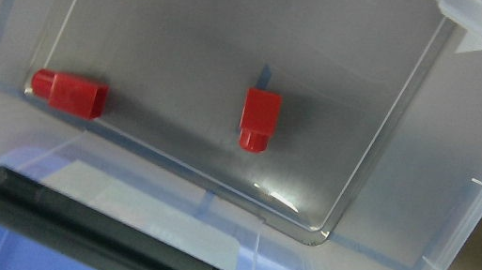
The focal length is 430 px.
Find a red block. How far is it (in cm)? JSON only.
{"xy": [77, 96], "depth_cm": 37.7}
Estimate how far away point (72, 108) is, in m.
0.379
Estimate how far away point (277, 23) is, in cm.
40.6
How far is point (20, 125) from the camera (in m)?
0.360
